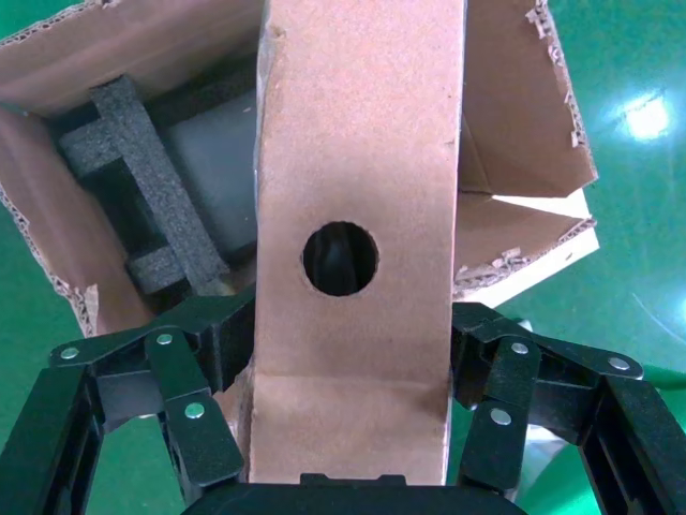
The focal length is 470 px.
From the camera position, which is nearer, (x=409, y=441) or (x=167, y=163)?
(x=409, y=441)

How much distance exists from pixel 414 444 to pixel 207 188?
0.50 metres

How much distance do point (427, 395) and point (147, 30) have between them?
1.175 feet

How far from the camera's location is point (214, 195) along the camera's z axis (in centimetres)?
56.5

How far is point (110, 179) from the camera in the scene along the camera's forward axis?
0.48 m

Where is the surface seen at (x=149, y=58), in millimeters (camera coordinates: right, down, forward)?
(-175, -180, 409)

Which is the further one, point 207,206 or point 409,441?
point 207,206

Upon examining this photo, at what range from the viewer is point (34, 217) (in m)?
0.30

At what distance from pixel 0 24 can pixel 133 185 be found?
0.20 m

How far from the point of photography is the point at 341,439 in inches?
4.62

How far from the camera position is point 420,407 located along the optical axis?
0.390 ft

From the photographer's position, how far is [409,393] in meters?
0.12

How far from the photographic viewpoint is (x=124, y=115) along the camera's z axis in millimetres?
425

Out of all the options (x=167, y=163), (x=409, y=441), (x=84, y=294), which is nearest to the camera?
(x=409, y=441)

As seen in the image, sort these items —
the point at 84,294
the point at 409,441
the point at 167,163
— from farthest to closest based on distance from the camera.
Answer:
the point at 167,163 → the point at 84,294 → the point at 409,441

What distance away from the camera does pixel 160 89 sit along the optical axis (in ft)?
1.69

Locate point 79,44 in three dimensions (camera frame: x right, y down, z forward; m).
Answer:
(-0.187, -0.152, 0.317)

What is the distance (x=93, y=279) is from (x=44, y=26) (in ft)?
0.58

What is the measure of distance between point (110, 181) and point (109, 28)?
20.4 centimetres

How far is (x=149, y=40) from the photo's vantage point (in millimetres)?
371

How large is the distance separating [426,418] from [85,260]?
322 mm

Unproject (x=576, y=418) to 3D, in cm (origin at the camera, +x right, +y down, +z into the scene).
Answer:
(5.3, 3.7, 11.0)

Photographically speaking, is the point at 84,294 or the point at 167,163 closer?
the point at 84,294
